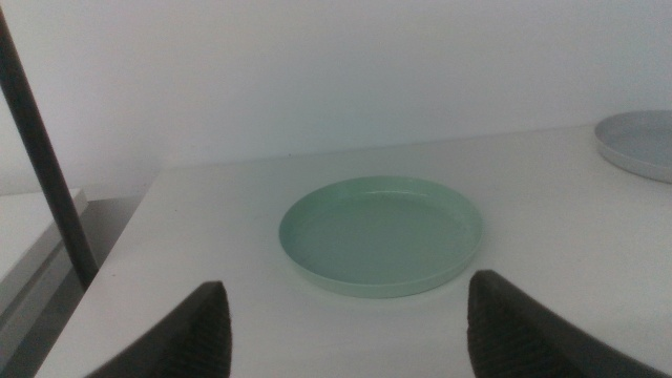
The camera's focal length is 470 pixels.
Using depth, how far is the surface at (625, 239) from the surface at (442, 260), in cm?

About 16.4 centimeters.

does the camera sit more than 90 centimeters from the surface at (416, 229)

No.

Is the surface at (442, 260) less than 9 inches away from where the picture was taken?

No.

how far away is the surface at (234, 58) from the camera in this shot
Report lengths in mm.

That's 598 millimeters.

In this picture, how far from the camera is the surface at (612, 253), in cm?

About 40.5 centimeters.

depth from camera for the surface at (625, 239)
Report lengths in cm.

Estimated at 42.2 centimeters.

